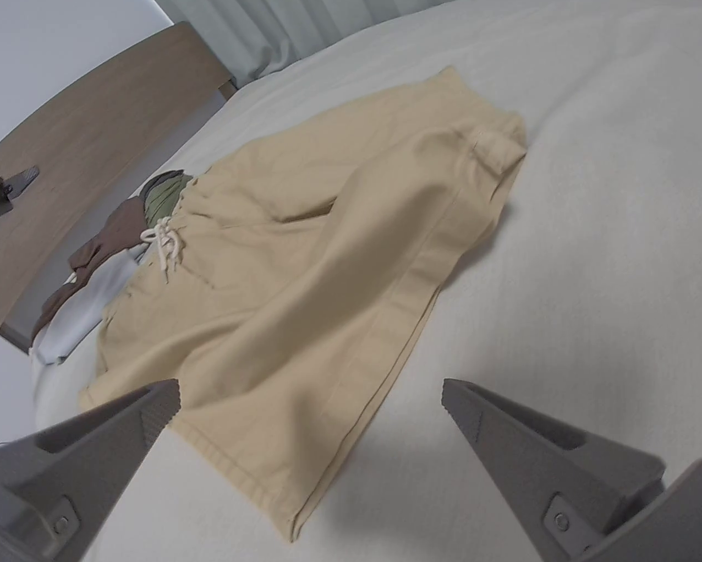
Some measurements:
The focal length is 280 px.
> What distance separates pixel (367, 126) from the camera? Give it in cm. Leave out the unit.
29.1
> Work out how far pixel (349, 310) is from the camera's viewpoint. Give it in cm. Leave out the unit.
15.4
> How far away from the viewer does pixel (523, 281) sit? Give it in cm. Leave out the unit.
13.5
> How far is pixel (450, 218) away from pixel (349, 310)? Give it in cm. Leave out the unit.
7.0
> Say whether pixel (476, 343) sits closer to the lens than pixel (110, 113) does.
yes
> I want to know how far pixel (471, 10) is from the camera. Give it in cm. Leave out the unit.
49.1
> How far does pixel (450, 218) lie from the point of view of this shot? Give it in cm. Leave out the unit.
13.1
